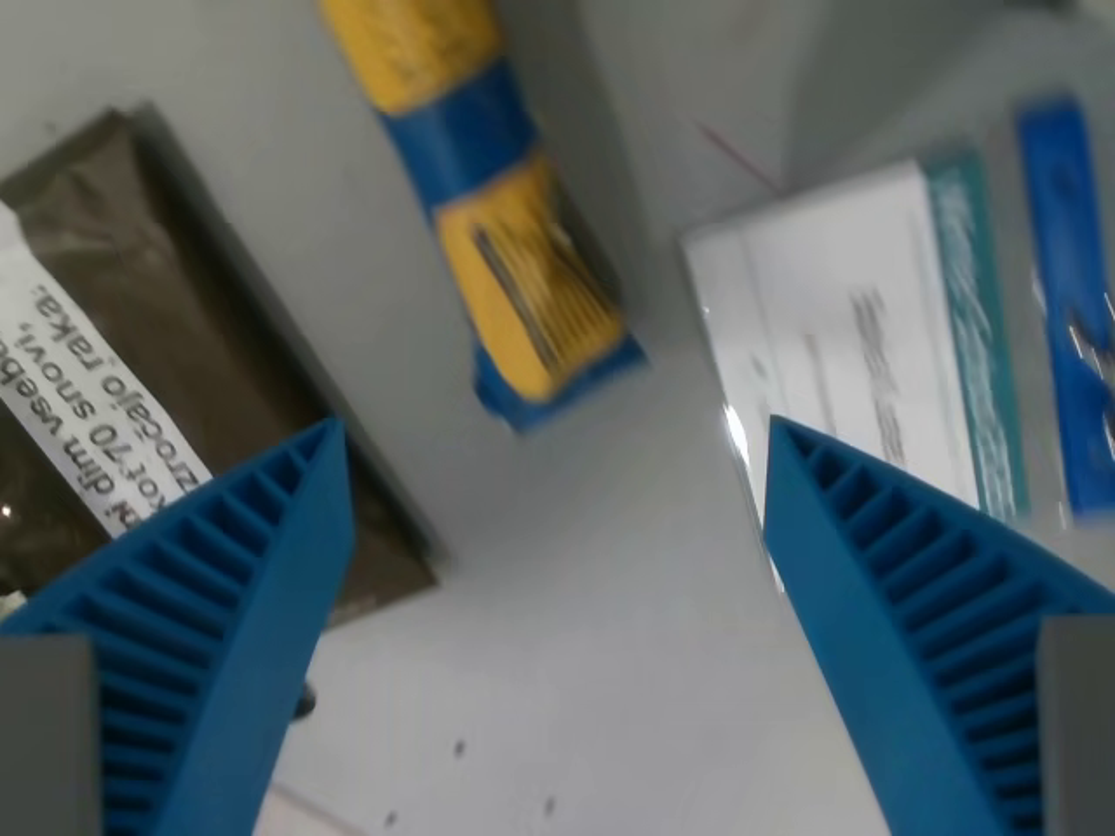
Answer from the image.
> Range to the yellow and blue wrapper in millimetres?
Approx. 214 millimetres
